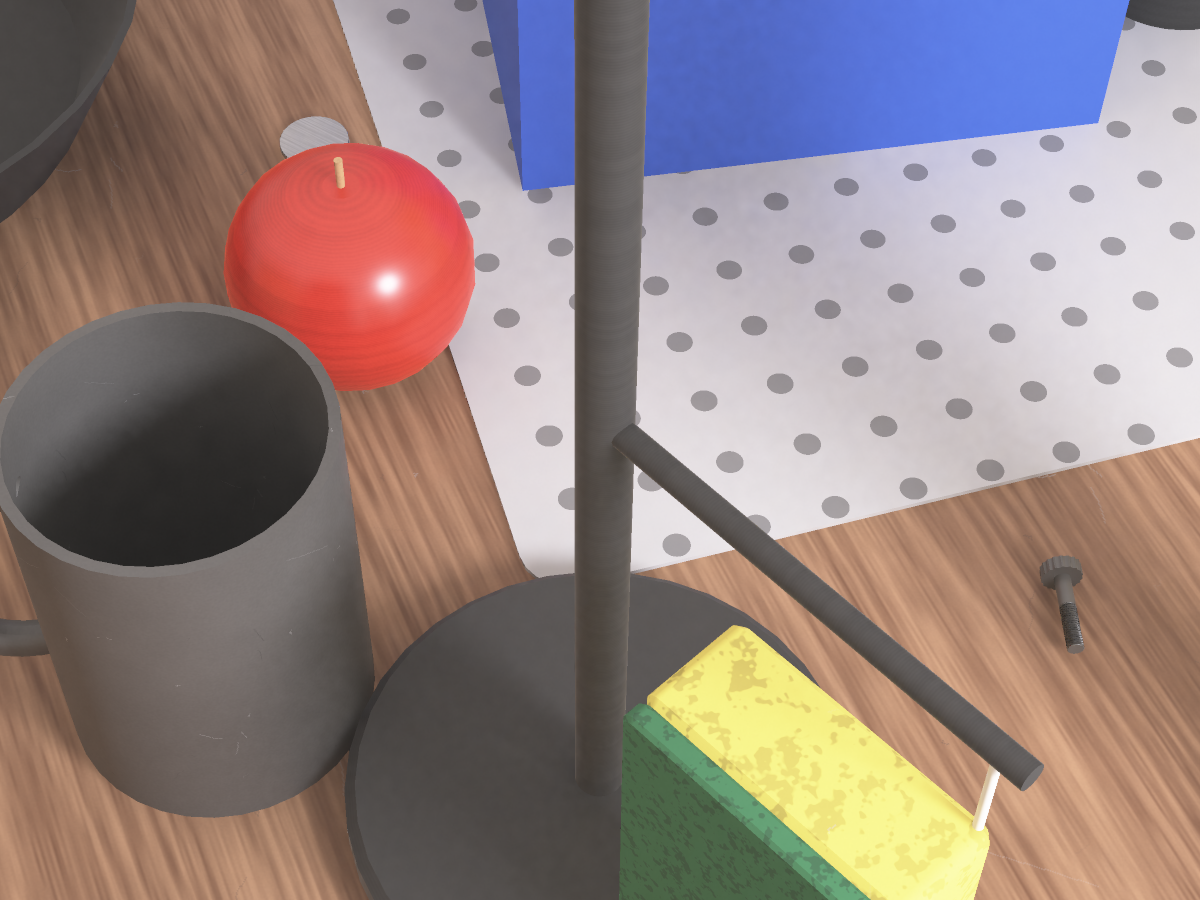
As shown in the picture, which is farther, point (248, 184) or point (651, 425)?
point (248, 184)

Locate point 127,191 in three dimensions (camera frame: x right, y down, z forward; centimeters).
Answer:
(-15.8, -8.6, 74.0)

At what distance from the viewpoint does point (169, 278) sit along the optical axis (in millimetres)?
717

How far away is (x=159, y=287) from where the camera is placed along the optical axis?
2.343 feet

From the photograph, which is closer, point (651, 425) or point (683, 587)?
point (683, 587)

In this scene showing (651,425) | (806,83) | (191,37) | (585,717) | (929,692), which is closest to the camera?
(929,692)

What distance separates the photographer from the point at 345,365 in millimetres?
650

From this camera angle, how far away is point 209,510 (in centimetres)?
62.3

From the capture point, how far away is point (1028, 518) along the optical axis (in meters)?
0.660

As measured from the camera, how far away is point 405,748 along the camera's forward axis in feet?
1.950

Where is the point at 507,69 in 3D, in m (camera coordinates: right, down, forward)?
(-0.031, -0.126, 0.737)

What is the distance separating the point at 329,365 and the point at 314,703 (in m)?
0.117

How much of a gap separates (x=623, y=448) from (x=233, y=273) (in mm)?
224

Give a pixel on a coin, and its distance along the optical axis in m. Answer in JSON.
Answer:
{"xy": [311, 135], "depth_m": 0.755}

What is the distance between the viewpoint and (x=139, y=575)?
0.507m

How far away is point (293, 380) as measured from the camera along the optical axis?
561 millimetres

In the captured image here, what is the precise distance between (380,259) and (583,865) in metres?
0.183

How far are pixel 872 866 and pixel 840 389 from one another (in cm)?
27.1
